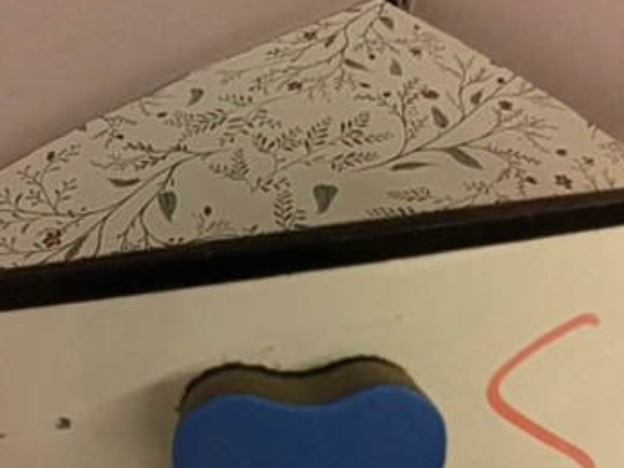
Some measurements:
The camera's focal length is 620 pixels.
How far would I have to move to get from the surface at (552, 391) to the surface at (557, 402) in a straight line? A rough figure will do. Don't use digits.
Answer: three millimetres
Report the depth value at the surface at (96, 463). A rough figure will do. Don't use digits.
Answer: ninety-five millimetres
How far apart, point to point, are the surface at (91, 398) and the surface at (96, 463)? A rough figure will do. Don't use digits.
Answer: thirteen millimetres
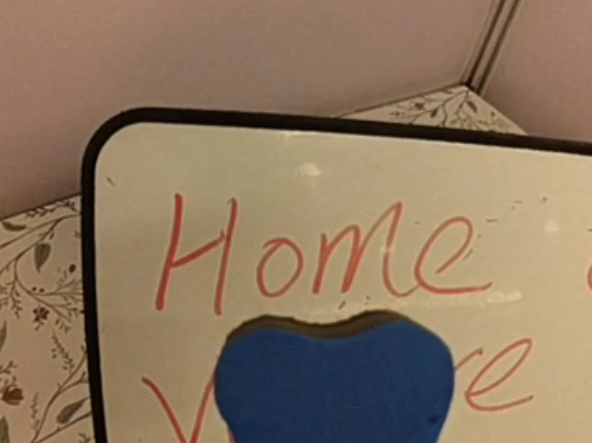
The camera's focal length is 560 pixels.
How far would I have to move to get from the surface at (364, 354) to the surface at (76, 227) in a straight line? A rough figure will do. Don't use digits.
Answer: four hundred fifty-four millimetres
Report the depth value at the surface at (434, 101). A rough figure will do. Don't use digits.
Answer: seven hundred seventy millimetres
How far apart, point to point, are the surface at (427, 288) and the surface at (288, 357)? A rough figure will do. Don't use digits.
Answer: one hundred fifty-seven millimetres
